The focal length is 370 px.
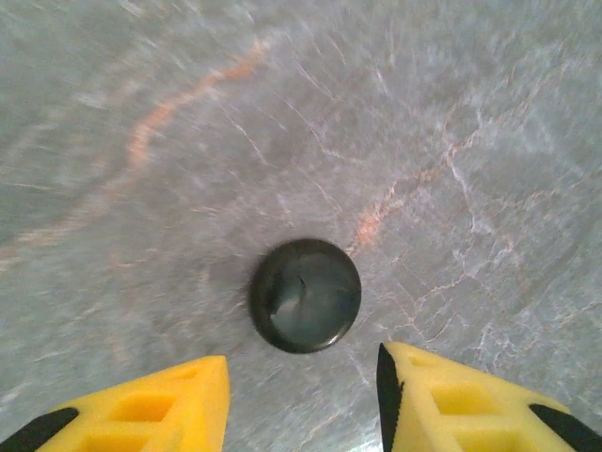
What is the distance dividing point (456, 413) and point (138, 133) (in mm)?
157

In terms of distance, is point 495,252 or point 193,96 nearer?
point 193,96

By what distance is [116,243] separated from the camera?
15.5 cm

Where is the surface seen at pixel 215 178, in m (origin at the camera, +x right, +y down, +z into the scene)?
(-0.037, -0.022, 0.168)

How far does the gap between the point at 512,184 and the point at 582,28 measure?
124 millimetres

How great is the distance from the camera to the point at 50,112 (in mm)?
155

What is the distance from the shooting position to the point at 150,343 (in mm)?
154

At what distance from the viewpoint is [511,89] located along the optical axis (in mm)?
217

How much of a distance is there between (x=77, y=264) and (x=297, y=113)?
0.12m

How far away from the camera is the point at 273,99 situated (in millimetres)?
180

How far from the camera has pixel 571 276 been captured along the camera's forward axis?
21.1 cm

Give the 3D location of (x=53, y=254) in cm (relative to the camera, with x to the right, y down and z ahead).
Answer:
(-9.9, 1.1, 14.9)

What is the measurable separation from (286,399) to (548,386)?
0.14m

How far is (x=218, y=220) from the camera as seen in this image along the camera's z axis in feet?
0.55

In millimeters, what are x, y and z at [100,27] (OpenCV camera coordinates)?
(-88, -89, 164)

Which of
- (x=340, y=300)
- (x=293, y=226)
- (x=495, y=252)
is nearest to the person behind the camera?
(x=340, y=300)

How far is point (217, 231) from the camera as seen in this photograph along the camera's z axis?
0.17 meters

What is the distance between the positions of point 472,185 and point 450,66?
6.9 centimetres

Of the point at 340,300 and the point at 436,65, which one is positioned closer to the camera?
the point at 340,300

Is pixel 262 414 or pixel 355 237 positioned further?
pixel 355 237

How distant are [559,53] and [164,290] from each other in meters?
0.27

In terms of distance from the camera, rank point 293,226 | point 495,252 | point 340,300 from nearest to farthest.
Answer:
1. point 340,300
2. point 293,226
3. point 495,252

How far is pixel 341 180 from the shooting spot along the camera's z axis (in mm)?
183
